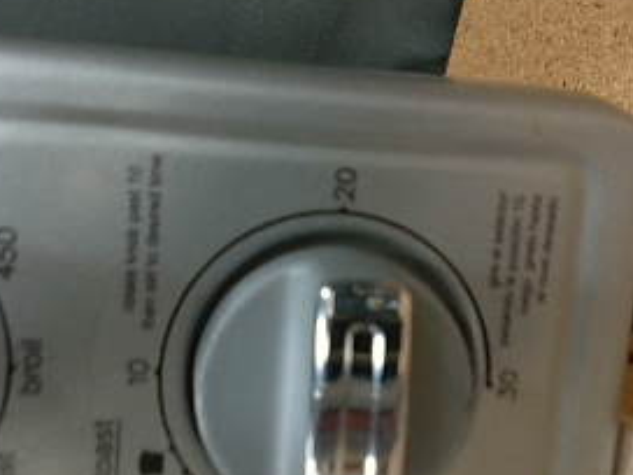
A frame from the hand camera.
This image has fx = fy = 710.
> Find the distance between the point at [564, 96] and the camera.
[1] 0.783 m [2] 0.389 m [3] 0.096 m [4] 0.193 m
3
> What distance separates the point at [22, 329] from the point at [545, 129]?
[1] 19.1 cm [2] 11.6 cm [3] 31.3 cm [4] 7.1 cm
4
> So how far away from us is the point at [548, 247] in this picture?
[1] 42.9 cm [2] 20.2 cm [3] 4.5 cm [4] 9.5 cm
4
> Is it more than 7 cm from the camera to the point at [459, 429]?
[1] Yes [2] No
1
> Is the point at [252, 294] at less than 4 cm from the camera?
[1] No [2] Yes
1
